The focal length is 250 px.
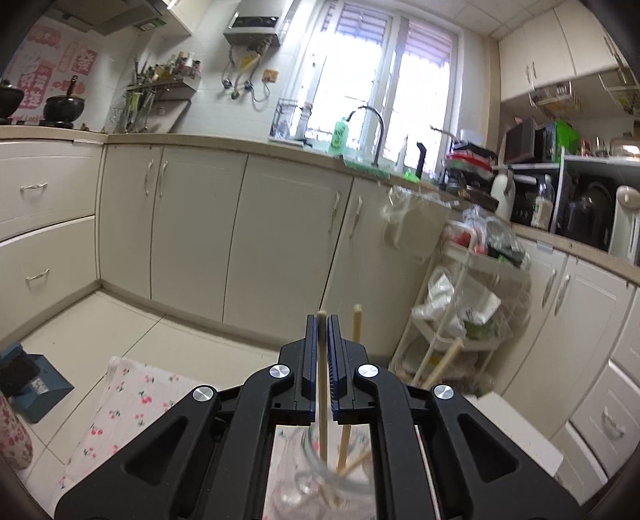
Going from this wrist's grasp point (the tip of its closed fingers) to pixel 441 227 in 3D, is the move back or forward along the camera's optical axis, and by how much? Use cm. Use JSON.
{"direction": "forward", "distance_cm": 60.9}

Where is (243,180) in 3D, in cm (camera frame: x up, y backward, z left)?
(28.6, -82.3, 26.4)

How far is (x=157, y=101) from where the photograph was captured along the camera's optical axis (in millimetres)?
1095

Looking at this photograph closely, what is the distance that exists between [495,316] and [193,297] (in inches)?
46.51

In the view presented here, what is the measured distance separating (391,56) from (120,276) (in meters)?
2.144

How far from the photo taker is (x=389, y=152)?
4.603ft

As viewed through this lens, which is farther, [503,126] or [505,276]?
[503,126]

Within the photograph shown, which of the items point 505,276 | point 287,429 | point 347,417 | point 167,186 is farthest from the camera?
point 167,186

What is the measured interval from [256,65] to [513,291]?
5.852 feet

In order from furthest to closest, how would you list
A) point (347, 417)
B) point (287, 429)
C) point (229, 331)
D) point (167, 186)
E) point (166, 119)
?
point (166, 119) → point (229, 331) → point (167, 186) → point (287, 429) → point (347, 417)

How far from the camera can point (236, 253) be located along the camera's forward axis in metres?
0.894

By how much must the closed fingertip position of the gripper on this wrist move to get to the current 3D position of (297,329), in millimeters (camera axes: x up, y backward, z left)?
(-246, -845, 82)

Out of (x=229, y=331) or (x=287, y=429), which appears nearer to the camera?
(x=287, y=429)

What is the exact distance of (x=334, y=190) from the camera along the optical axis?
83.4 cm

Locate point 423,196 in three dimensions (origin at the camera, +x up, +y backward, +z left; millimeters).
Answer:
(203, -713, -337)

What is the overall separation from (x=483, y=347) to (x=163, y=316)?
1.388 metres

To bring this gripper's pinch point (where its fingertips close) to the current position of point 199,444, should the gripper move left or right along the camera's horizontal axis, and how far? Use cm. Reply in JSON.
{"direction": "left", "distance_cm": 3.1}

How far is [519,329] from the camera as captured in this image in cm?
71.6

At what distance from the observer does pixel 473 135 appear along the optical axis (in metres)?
1.071

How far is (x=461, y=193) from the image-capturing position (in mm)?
883

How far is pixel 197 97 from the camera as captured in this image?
118.9cm

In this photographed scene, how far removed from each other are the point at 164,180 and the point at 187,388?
88.0cm

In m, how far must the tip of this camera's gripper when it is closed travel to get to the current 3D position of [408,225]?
0.697

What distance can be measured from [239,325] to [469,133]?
5.162 feet

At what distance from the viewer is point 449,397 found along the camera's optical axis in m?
0.061

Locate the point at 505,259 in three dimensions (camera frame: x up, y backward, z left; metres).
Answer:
(0.004, -0.641, -0.623)

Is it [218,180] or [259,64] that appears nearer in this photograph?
[218,180]
